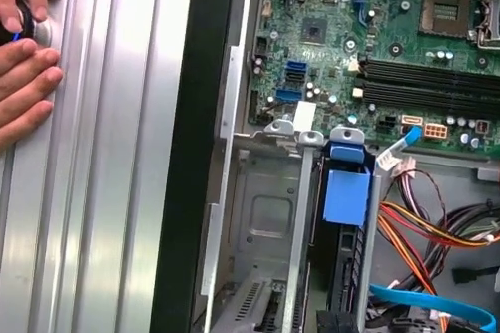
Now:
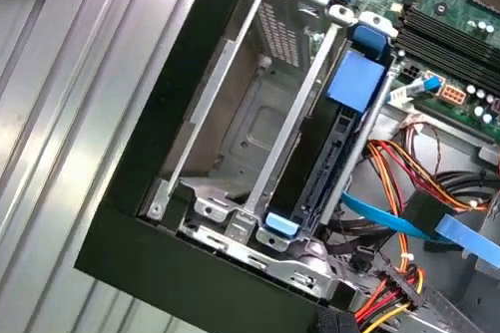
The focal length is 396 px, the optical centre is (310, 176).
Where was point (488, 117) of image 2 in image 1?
[475, 140]
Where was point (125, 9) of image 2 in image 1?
[92, 145]
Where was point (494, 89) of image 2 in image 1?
[472, 111]
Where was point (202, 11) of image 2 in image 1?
[177, 188]
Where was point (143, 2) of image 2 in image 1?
[107, 133]
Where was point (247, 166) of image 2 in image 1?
[258, 258]
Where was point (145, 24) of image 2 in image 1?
[116, 153]
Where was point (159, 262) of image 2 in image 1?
out of view
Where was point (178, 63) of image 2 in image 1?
[171, 246]
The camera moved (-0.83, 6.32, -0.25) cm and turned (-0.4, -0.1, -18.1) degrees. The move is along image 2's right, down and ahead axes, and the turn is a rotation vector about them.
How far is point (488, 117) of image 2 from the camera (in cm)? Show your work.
In image 1: (475, 140)
Lens distortion: small
Corrected for the turn = (475, 140) rotated by (0.4, 0.1, 18.1) degrees = (479, 190)
Shift in y = 190 - 117 = 73 px
Pixels from centre = 190 - 176 = 14 px
Depth = (focal length · move down - pixels from centre · move ahead) / shift = (396 · 6.32 - 14 · (-0.25)) / 73 = (2502.72 - (-3.5)) / 73 = 2506.22 / 73 = 34.3 cm
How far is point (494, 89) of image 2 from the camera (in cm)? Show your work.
In image 1: (472, 111)
Lens distortion: small
Corrected for the turn = (472, 111) rotated by (0.4, 0.1, 18.1) degrees = (486, 162)
Shift in y = 162 - 89 = 73 px
Pixels from centre = 162 - 176 = -14 px
Depth = (focal length · move down - pixels from centre · move ahead) / shift = (396 · 6.32 - (-14) · (-0.25)) / 73 = (2502.72 - 3.5) / 73 = 2499.22 / 73 = 34.2 cm
